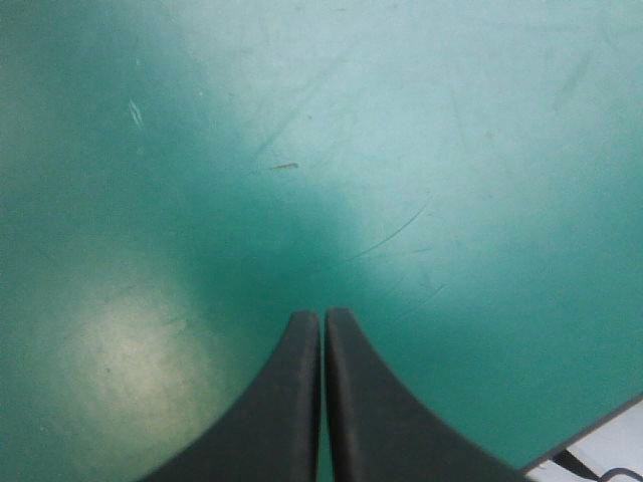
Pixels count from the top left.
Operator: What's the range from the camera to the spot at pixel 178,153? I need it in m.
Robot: That's 0.162 m.
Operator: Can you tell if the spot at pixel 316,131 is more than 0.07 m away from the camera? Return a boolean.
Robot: true
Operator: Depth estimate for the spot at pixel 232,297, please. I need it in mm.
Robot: 164 mm or so.
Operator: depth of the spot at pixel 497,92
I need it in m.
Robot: About 0.165 m from the camera.
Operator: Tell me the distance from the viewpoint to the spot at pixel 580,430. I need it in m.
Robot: Roughly 0.168 m.
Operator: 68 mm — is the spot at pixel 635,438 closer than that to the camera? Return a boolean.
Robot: false
